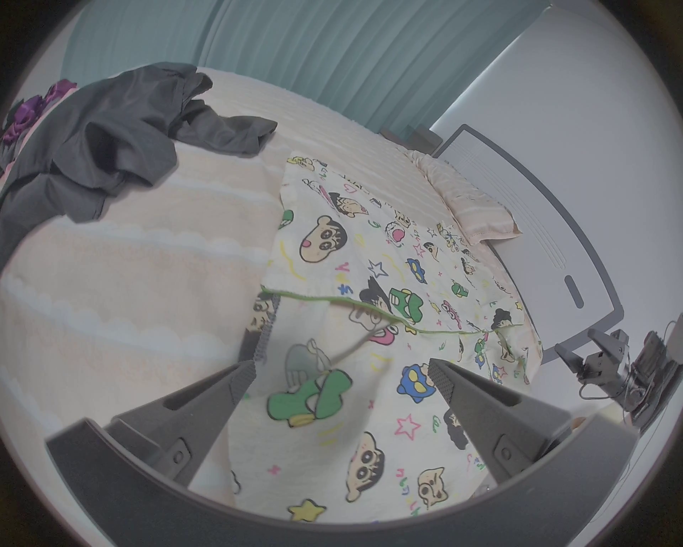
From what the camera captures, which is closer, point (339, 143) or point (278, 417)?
point (278, 417)

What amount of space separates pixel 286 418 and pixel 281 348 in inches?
1.80

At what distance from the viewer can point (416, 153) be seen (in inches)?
34.44

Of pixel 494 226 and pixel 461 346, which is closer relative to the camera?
pixel 461 346

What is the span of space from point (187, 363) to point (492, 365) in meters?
0.419

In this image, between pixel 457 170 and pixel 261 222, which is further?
pixel 457 170

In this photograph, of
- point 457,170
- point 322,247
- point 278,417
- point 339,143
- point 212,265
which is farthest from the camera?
point 457,170

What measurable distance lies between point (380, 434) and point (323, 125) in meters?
0.717

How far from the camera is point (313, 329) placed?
0.126m

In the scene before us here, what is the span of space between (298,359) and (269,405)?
0.115 feet

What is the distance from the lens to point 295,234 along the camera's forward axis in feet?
0.546

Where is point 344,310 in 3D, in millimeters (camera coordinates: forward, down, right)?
(161, 32, 3)

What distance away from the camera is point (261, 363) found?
0.106 metres

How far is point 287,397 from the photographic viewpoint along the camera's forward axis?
0.100 metres

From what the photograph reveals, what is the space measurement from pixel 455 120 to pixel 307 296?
69.46 inches

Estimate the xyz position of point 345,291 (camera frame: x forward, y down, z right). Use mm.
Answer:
(139, 14, 3)

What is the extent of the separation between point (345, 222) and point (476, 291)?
321 millimetres

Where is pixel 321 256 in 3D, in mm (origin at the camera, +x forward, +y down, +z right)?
(158, -15, -17)

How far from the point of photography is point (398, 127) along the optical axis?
130.2cm

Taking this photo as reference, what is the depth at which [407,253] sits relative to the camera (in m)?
0.273

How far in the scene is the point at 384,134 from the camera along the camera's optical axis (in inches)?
50.31

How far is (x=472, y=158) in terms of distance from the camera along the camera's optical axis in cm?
91.5

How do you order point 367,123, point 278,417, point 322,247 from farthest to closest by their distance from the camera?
1. point 367,123
2. point 322,247
3. point 278,417
